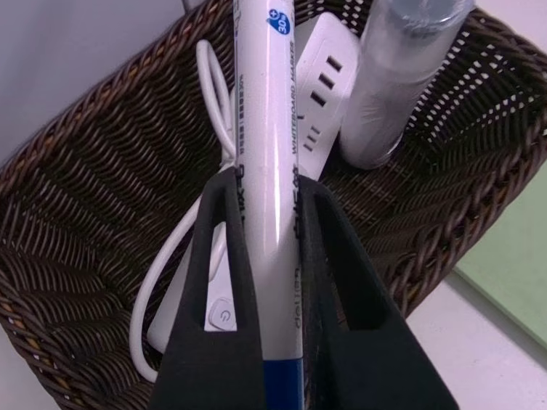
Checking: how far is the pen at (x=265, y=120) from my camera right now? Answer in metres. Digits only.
0.130
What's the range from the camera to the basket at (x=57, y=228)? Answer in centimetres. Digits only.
27.8
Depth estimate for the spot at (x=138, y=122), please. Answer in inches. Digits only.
10.9
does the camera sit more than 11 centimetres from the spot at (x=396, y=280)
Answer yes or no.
yes
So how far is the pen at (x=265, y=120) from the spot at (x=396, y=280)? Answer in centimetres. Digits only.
12.2
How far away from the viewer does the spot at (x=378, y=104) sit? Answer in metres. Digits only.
0.255
